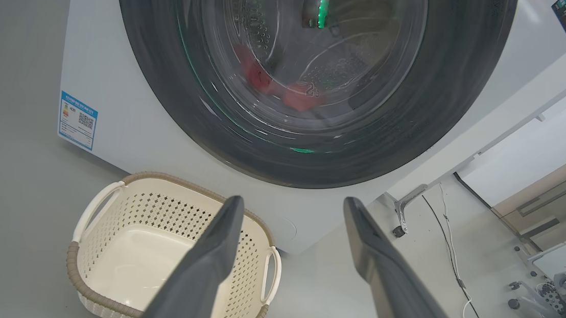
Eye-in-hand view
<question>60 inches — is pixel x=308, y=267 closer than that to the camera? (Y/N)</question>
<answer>Y.</answer>
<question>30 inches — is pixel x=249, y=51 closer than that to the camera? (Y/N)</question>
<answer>Y.</answer>
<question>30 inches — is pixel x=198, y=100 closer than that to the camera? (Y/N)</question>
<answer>Y.</answer>
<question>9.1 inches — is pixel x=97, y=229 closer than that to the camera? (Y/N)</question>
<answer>N.</answer>
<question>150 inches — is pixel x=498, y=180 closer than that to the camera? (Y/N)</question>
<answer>Y.</answer>
